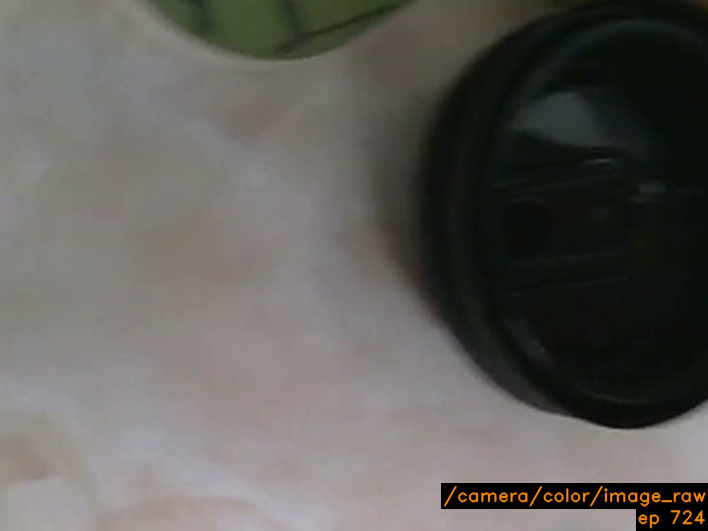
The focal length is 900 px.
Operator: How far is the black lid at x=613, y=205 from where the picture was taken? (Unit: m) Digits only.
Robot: 0.203
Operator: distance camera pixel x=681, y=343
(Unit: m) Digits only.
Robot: 0.200
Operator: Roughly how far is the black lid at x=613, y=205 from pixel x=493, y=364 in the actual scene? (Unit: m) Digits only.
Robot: 0.049
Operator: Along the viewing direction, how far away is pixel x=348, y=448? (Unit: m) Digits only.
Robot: 0.190
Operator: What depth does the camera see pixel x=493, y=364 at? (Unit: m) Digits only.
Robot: 0.183
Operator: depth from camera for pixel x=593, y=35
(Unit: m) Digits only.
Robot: 0.183
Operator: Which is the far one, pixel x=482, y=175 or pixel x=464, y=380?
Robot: pixel x=464, y=380
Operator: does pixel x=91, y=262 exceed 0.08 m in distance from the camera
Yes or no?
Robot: Yes
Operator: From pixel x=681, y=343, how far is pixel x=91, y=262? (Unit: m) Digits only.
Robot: 0.128
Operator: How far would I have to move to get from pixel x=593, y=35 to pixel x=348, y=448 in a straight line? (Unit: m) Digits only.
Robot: 0.098
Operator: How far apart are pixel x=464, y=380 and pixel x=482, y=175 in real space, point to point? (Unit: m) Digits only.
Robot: 0.052
